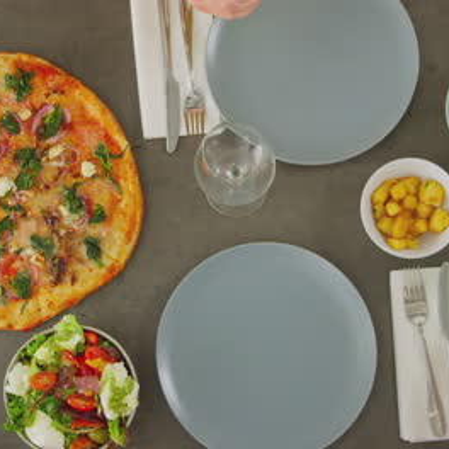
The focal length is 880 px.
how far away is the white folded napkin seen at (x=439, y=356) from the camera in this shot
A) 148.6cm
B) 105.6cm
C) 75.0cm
B
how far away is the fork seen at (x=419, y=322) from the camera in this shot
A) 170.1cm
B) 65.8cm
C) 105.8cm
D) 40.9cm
C
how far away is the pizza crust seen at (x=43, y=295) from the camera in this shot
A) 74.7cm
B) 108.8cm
B
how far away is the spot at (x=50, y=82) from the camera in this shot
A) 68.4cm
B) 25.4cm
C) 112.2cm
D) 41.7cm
C
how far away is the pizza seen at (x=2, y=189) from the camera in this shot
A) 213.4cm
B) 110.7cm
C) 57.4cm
B
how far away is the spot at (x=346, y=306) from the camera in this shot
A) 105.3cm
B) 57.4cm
A
